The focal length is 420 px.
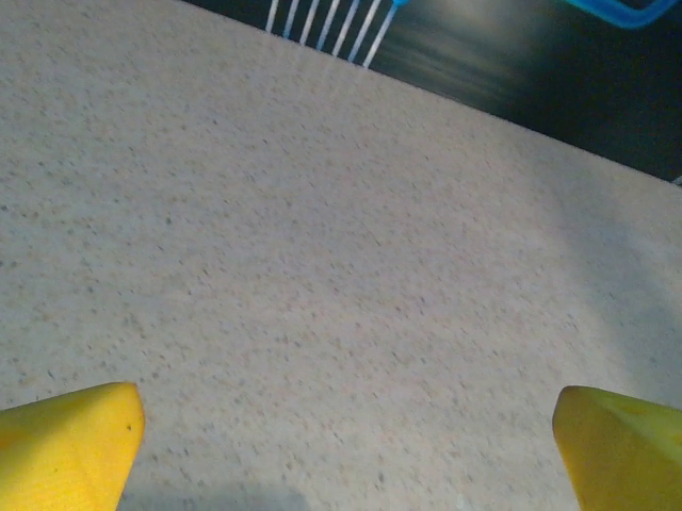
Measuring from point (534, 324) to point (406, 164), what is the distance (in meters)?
0.20

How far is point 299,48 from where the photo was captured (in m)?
0.44

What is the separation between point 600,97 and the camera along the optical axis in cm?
50.8

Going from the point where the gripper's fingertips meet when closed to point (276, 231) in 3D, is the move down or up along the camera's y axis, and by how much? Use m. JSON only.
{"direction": "up", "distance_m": 0.053}

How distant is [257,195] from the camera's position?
0.34 m

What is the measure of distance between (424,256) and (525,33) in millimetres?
281

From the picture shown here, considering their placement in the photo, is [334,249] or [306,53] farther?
[306,53]

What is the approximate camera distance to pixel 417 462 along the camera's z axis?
0.29m

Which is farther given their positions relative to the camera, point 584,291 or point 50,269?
point 584,291

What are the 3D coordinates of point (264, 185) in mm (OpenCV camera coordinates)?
(-63, -58, 345)

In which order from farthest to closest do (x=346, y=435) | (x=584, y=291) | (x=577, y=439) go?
1. (x=584, y=291)
2. (x=346, y=435)
3. (x=577, y=439)

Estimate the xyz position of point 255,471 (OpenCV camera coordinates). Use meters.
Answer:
(-0.052, 0.132, 0.252)

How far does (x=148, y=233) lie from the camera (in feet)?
0.96

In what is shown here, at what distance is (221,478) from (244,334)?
0.09 m

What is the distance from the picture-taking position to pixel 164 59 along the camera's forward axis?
0.36 metres

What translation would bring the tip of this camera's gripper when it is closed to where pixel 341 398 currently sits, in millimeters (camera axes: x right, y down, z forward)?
(-1, 67, 198)

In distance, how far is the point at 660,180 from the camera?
1.975 ft

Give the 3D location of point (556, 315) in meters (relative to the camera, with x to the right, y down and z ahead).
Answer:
(0.211, 0.059, 0.403)

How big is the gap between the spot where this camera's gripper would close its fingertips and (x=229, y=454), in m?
0.19

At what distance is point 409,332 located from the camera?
334 millimetres

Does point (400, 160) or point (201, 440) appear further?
point (400, 160)

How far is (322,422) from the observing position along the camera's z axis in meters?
0.28

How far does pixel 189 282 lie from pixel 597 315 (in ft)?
1.30

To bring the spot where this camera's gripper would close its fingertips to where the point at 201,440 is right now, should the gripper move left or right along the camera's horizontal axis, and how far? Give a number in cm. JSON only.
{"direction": "left", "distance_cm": 8.5}

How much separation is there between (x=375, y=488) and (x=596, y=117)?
526 mm

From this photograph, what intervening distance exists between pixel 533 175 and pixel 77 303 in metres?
0.47

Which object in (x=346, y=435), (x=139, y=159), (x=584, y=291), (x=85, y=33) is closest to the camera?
(x=346, y=435)
